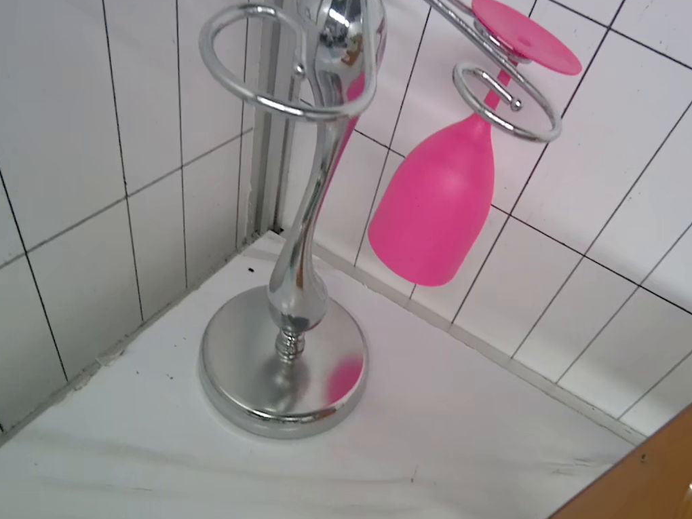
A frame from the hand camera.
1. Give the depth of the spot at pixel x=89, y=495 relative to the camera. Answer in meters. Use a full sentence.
The z-distance from the camera to the spot at pixel x=89, y=495 is 0.313 m.
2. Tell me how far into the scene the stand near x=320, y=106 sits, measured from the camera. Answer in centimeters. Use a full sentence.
Measured from the camera, the stand near x=320, y=106 is 26.8 cm away.
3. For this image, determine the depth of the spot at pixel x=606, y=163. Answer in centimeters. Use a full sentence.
The estimated depth of the spot at pixel x=606, y=163 from the camera is 36.8 cm.
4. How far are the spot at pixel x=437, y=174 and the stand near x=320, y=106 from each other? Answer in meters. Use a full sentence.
The direct distance between the spot at pixel x=437, y=174 and the stand near x=320, y=106 works out to 0.096 m.
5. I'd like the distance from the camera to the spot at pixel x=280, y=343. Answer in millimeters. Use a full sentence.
The distance from the camera to the spot at pixel x=280, y=343 is 387 mm.
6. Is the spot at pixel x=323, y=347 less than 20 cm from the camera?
no
